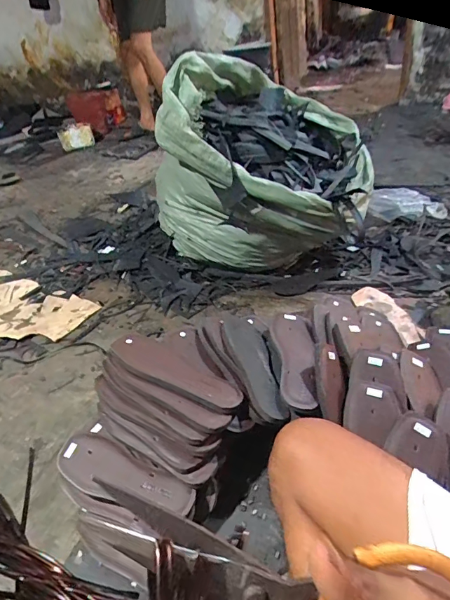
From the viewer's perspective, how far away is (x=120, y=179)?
74.01 inches

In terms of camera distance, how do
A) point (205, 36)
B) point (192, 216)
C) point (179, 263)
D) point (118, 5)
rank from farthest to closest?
1. point (205, 36)
2. point (118, 5)
3. point (179, 263)
4. point (192, 216)

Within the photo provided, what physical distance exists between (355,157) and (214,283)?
522 millimetres

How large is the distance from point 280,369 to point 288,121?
26.01 inches

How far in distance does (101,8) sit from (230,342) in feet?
6.715

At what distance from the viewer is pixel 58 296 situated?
1.190 metres

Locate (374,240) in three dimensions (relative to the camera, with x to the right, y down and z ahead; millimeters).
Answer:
(488, -193, 1335)

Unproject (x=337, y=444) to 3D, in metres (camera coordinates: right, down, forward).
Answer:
(0.138, 0.176, 0.502)

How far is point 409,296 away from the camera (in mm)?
1074

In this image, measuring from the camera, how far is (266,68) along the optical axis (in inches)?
88.42

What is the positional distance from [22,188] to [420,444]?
1.916 m

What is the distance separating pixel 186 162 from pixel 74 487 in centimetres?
71.6

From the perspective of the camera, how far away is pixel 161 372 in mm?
694

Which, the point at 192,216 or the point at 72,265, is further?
the point at 72,265

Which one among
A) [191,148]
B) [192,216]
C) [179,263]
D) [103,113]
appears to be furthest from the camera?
[103,113]

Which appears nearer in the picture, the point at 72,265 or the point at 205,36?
the point at 72,265

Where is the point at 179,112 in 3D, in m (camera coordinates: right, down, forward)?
(-0.098, -0.399, 0.871)

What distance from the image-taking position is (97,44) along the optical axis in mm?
2231

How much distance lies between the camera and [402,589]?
0.637 ft

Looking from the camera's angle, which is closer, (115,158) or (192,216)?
(192,216)

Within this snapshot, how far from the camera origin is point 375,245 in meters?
1.309

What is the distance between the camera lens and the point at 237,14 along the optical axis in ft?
6.177

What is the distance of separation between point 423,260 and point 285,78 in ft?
5.669
